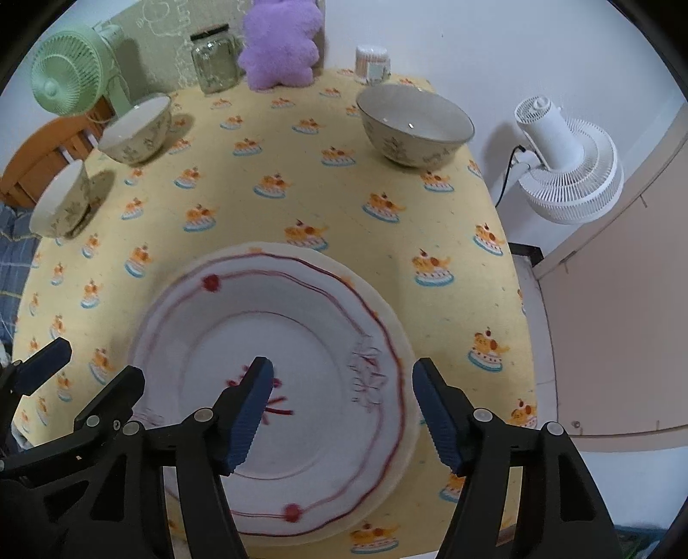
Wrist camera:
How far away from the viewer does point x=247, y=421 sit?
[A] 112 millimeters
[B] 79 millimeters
[B] 79 millimeters
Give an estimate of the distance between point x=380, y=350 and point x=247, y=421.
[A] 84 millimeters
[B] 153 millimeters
[A] 84 millimeters
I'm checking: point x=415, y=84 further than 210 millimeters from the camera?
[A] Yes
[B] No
[A] Yes
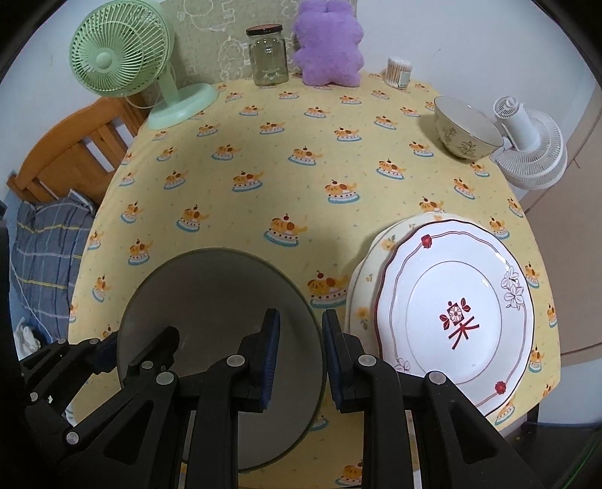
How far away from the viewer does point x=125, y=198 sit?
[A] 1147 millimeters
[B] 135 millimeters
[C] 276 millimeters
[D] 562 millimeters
[C] 276 millimeters
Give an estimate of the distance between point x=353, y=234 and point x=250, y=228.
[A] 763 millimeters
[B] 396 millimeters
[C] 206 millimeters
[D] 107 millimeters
[D] 107 millimeters
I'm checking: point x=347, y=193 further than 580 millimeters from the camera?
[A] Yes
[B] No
[B] No
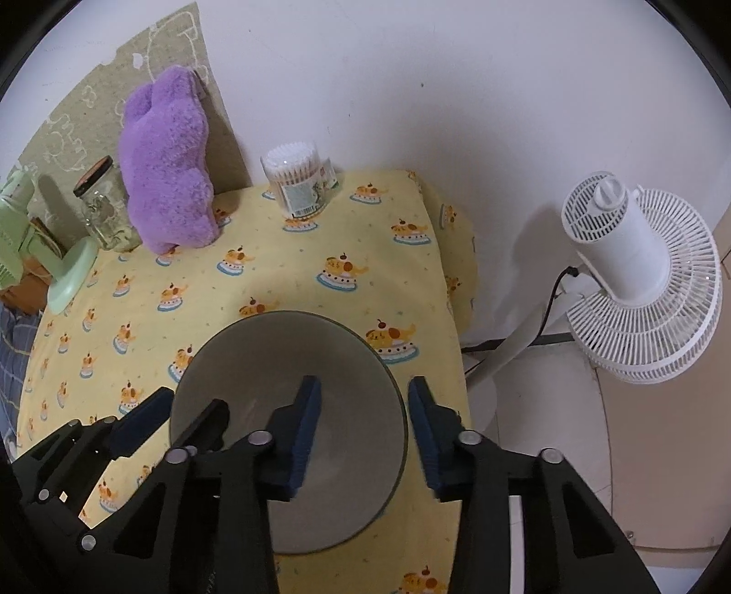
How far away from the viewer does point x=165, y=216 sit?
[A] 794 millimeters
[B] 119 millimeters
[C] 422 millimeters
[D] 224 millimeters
[D] 224 millimeters
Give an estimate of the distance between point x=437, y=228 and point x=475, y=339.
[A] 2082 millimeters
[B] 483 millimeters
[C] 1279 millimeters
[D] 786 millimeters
[B] 483 millimeters
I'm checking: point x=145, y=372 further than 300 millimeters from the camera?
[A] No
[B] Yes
[A] No
